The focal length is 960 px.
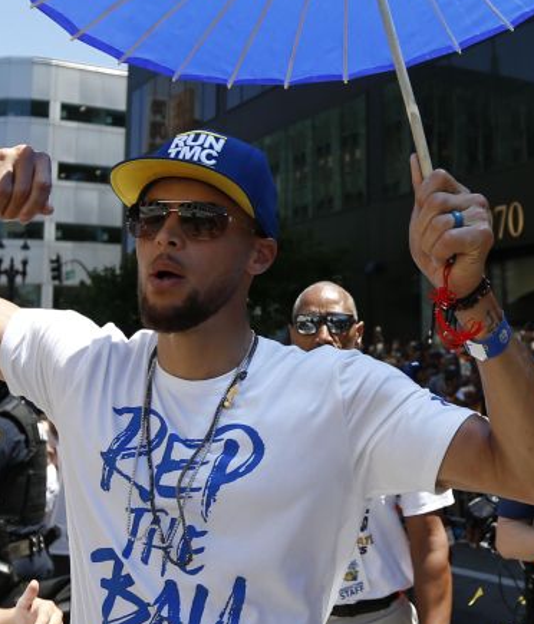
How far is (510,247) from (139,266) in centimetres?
2362

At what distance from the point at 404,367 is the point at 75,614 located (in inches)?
565

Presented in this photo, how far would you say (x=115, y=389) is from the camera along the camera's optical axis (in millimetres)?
2254

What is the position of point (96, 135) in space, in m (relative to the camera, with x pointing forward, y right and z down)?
(61.73, -11.13, -11.52)

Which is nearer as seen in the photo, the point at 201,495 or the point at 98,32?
the point at 201,495

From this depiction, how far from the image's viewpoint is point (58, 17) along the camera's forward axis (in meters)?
2.64

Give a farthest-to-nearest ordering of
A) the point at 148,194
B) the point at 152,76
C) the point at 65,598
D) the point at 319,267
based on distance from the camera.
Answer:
1. the point at 152,76
2. the point at 319,267
3. the point at 65,598
4. the point at 148,194

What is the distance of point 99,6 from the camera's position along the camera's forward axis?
105 inches

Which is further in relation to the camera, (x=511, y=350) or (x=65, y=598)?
(x=65, y=598)

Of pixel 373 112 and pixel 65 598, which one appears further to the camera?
pixel 373 112

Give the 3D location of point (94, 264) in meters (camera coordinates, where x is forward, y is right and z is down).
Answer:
(58.58, -10.60, -2.89)

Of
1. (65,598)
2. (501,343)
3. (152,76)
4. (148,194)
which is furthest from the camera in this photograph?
(152,76)

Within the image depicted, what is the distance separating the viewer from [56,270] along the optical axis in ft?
89.7

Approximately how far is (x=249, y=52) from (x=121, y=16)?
41cm

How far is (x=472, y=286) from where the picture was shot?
69.6 inches

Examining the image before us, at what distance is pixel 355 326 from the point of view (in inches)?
170

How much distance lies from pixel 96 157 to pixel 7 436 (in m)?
59.0

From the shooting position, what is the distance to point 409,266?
29.0 m

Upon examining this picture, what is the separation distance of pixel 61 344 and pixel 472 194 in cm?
104

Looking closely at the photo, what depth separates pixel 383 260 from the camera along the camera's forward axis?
2908 cm

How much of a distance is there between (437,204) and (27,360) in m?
1.11

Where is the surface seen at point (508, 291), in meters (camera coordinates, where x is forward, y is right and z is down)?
(25.07, 6.06, -0.56)

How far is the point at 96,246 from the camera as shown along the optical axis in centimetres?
5885
